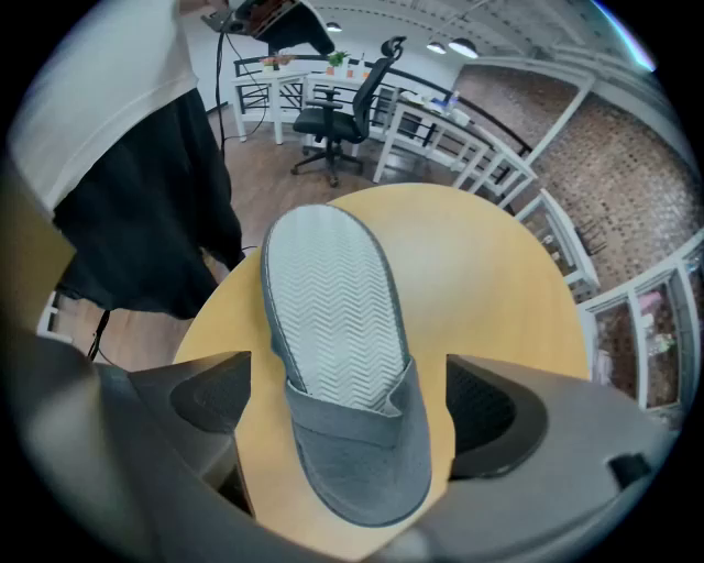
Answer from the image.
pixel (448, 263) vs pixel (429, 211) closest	pixel (448, 263)
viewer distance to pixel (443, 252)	207 mm
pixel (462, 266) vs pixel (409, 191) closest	pixel (462, 266)
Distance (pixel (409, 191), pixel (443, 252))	118 mm
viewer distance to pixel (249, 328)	140 mm
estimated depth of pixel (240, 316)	143 mm
